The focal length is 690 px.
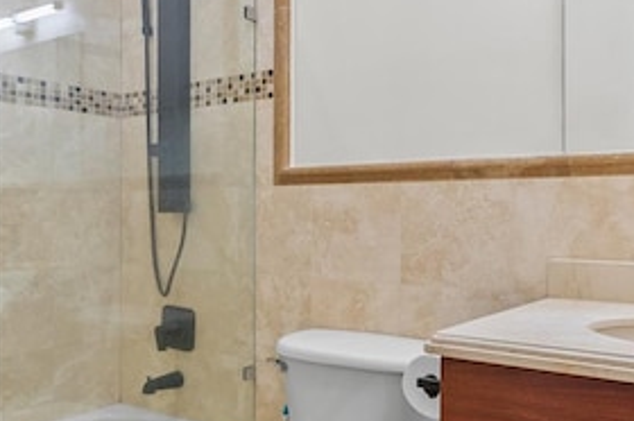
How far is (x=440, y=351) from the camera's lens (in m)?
1.08

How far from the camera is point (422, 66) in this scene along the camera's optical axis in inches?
71.9

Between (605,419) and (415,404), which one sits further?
(415,404)

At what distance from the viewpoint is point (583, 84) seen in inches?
61.1

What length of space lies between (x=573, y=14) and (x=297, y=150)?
851 mm

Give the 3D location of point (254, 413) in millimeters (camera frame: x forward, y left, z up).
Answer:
(2154, 193, -642)

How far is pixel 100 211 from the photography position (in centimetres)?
216

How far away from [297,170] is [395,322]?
53 cm

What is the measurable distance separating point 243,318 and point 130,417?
49cm

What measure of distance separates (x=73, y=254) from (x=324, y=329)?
0.81 metres

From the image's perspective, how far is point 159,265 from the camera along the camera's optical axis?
2.20 metres

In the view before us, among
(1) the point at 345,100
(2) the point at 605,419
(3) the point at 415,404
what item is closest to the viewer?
(2) the point at 605,419

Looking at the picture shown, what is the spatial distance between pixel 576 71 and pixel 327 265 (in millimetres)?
840

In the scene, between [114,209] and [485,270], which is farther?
[114,209]

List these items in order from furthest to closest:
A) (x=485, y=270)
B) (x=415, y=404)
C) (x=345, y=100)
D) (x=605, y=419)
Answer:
(x=345, y=100) > (x=485, y=270) > (x=415, y=404) > (x=605, y=419)

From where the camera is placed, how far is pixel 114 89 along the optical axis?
7.18 feet

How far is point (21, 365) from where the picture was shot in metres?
2.03

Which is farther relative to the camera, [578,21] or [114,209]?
[114,209]

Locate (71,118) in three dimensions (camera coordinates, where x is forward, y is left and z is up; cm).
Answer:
(214, 75, 28)

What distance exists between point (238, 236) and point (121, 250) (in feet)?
1.24

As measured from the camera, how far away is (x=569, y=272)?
1510 mm

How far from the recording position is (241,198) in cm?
215

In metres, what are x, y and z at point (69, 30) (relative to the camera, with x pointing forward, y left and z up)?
(2.09, 0.73, 0.53)
